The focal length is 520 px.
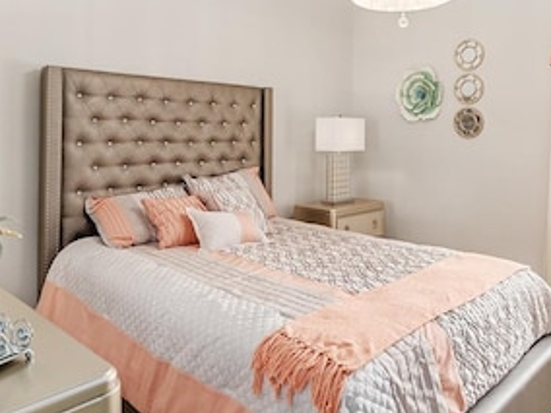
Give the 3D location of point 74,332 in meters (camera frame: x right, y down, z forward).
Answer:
(-0.87, 0.53, 2.51)

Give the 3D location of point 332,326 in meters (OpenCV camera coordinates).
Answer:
(0.19, 0.37, 1.69)

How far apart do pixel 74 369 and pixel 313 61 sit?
354 cm

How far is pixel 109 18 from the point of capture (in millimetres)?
2935

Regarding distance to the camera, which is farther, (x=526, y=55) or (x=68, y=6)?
(x=526, y=55)

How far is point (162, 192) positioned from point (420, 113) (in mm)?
2120

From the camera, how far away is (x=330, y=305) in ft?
6.19

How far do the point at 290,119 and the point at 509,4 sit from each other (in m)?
1.82

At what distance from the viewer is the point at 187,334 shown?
1.90m

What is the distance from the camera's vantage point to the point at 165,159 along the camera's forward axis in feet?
10.6

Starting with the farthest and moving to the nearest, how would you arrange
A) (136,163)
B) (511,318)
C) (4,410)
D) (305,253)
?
(136,163) → (305,253) → (511,318) → (4,410)

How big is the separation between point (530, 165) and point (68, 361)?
3314mm

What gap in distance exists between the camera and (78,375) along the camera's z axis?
0.91 m

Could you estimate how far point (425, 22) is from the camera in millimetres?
3847

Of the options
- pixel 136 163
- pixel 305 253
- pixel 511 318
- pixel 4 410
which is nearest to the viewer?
pixel 4 410

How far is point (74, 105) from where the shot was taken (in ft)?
9.10

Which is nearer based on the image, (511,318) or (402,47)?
(511,318)

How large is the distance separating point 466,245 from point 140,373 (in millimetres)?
2683

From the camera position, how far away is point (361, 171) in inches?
177

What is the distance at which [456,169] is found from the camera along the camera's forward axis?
385cm

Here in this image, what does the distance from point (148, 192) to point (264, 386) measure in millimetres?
1713

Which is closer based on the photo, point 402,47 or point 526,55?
point 526,55

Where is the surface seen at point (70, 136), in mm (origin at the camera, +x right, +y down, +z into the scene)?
(-1054, -386, 2799)
